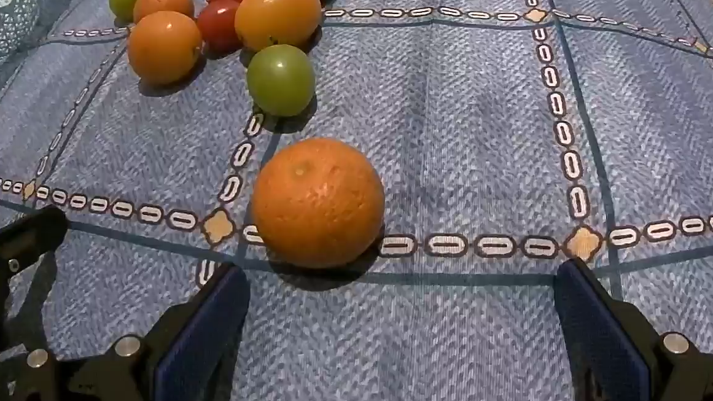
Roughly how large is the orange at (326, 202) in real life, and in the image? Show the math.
Real size ~ 3.8 cm
Edges: (250, 202), (384, 202)
Size in the image = 384 - 250 = 134 px
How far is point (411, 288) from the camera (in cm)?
11.0
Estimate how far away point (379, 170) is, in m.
0.136
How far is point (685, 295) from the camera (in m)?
0.096
